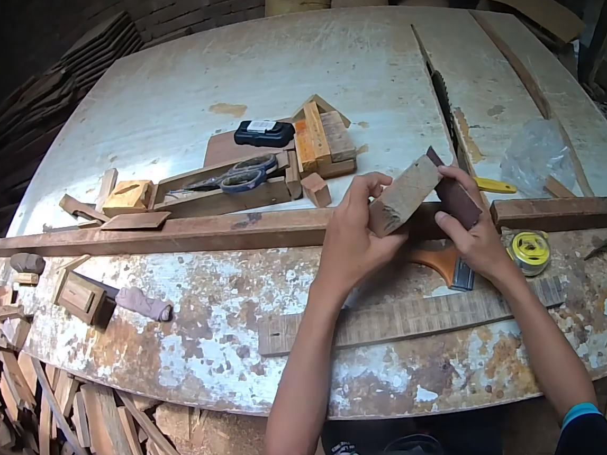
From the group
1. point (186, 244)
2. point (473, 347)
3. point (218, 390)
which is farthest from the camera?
point (186, 244)

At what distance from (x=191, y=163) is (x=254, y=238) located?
294 mm

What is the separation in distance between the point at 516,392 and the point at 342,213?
30.6cm

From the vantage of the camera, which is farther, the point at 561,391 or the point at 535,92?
the point at 535,92

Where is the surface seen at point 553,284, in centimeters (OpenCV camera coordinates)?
(32.8, 7.8, 33.5)

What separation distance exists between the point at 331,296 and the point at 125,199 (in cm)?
46.1

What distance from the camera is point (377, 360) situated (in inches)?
14.37

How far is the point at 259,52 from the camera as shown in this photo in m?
0.884

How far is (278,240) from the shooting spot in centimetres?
45.1

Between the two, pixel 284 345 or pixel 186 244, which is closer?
pixel 284 345

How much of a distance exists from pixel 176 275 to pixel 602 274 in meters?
0.678

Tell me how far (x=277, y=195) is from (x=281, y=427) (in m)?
0.342

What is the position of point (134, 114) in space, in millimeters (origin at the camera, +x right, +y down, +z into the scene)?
(-518, -329, 837)

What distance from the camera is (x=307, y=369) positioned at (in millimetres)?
320

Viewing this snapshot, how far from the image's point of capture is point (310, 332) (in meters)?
0.328

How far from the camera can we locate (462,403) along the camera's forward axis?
0.308 meters

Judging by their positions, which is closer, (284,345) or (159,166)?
(284,345)

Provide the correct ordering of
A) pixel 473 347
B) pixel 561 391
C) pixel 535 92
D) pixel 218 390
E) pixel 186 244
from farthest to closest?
pixel 535 92 > pixel 186 244 > pixel 218 390 > pixel 473 347 > pixel 561 391

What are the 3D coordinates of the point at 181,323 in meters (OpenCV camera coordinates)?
(-0.187, 0.140, 0.449)

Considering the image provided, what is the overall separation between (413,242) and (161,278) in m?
0.402

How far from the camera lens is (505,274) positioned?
0.299 m

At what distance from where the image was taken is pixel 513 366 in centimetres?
31.4

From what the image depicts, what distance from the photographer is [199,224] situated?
47.8 cm
